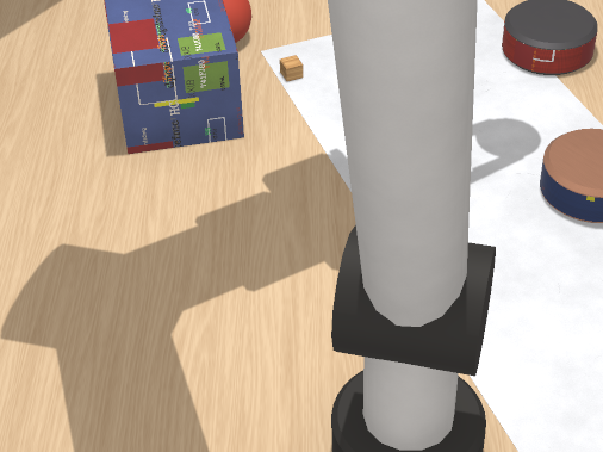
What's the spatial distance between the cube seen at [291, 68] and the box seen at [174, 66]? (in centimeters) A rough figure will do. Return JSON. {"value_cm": 15}
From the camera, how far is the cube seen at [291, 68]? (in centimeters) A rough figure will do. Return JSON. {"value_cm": 108}
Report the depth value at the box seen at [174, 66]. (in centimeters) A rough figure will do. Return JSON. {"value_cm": 97}
